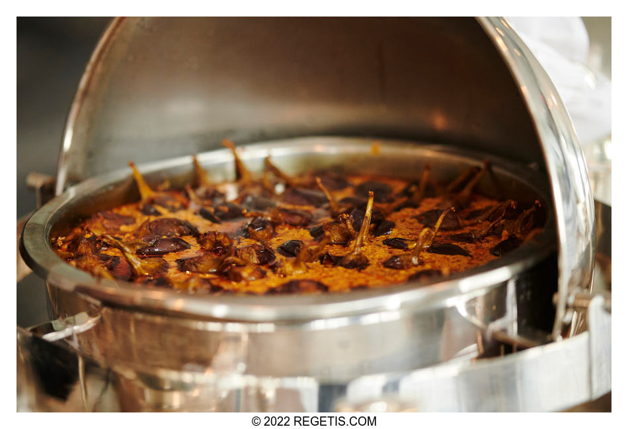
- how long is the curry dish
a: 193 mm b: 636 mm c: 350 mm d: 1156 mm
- c
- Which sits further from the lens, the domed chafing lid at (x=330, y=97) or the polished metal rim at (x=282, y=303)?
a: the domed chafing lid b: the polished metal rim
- a
